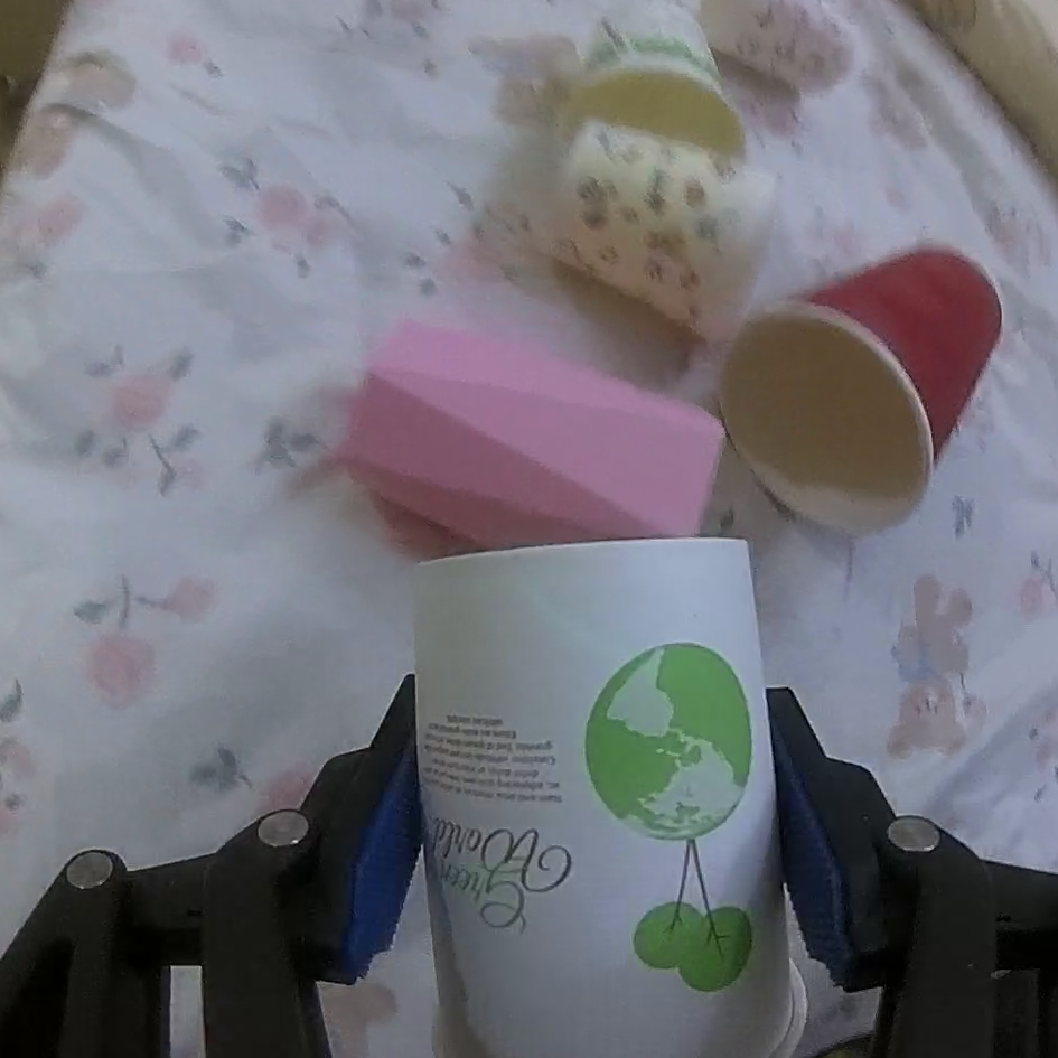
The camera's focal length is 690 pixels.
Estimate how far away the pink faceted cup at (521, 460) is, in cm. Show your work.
True size: about 9.8 cm
Opposite edges: (349, 416), (704, 507)
Size in pixels = sqrt((704 - 349)^2 + (507 - 416)^2) = 366 px
Depth = focal length * true size / size in pixels = 690 * 9.8 / 366 = 18.5 cm
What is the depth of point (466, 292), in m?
0.231
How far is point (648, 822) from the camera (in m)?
0.085
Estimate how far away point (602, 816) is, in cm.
8.4
